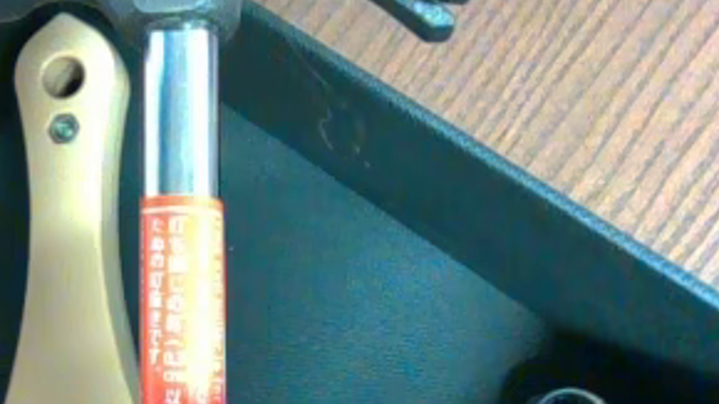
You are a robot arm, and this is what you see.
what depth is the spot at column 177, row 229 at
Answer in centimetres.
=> 8.6cm.
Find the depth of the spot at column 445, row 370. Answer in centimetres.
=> 18.5cm.
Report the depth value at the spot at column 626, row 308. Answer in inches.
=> 5.5in.
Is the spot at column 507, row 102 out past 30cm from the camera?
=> No.
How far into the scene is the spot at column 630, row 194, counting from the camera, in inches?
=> 7.8in.
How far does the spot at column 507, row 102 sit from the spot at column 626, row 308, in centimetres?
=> 7.7cm.
